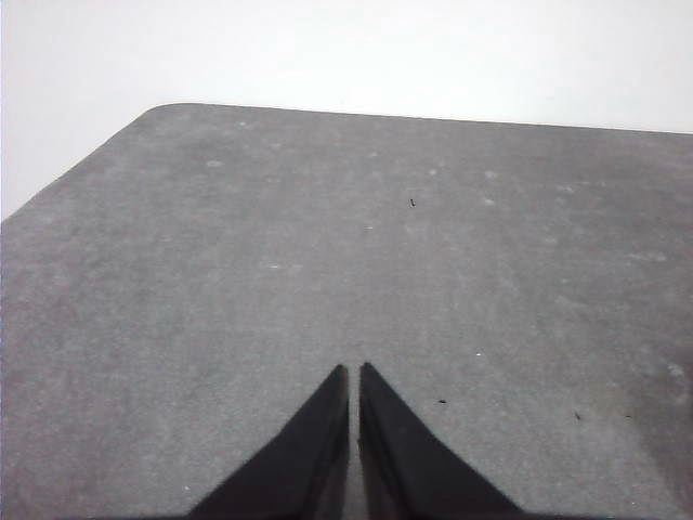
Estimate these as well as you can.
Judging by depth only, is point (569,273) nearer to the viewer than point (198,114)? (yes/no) yes
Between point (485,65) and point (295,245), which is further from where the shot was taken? Comparing point (295,245) with point (485,65), the object at greater depth is point (485,65).
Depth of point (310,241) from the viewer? Point (310,241) sits 15.8 inches from the camera.
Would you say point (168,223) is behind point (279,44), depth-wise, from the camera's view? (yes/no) no
